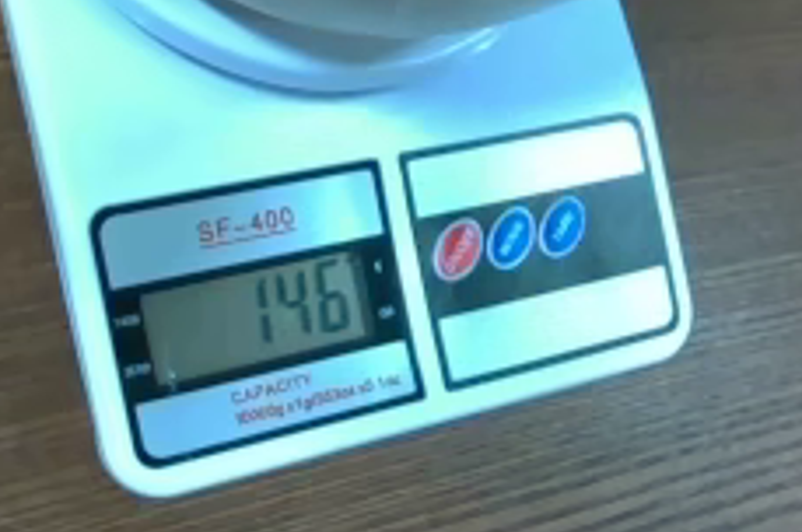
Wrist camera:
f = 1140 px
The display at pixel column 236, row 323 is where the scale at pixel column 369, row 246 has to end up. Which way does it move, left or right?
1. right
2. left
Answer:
2
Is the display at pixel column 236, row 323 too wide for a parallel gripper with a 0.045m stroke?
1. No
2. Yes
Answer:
1
